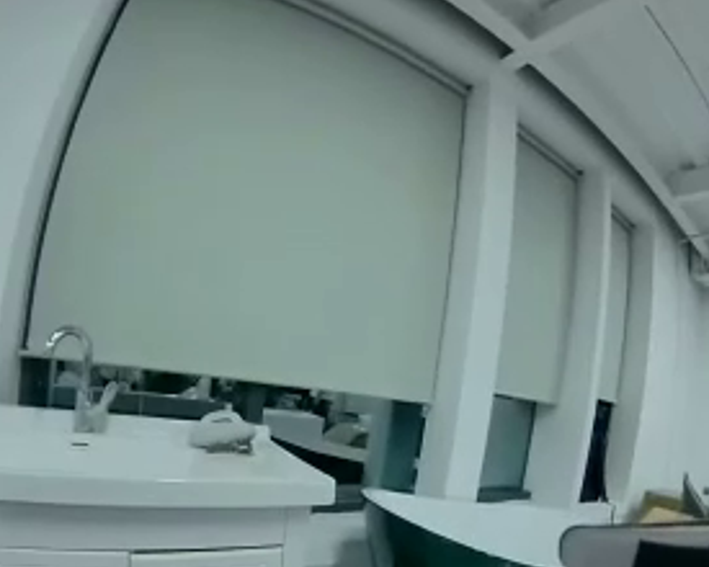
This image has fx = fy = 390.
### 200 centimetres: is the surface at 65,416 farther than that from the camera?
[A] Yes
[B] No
B

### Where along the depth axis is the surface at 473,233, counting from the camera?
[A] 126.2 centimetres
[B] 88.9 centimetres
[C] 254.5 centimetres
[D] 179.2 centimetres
D

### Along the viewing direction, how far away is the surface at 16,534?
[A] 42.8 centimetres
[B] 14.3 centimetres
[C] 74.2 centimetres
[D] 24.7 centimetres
A

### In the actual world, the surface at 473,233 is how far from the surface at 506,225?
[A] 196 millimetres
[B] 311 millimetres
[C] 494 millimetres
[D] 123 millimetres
A

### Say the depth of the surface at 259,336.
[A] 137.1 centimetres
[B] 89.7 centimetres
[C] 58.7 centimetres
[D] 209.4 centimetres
A

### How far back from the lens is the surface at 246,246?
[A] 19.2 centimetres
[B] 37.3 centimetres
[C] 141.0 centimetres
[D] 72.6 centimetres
C

